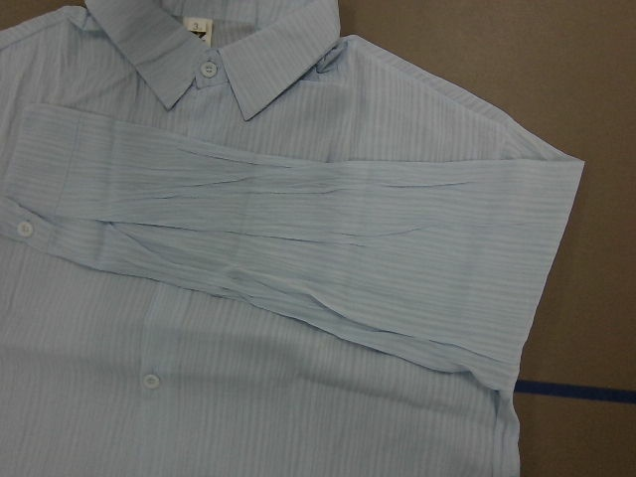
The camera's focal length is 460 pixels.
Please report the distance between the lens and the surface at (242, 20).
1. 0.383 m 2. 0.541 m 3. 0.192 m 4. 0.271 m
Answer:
1.
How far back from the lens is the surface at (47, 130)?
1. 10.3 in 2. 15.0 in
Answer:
2.
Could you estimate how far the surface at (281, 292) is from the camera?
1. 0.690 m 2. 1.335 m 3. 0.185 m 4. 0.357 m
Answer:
4.
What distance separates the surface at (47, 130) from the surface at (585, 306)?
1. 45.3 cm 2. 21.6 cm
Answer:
1.
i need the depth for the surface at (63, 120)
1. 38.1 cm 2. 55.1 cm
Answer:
1.
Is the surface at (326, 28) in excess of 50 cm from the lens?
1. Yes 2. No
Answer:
2.
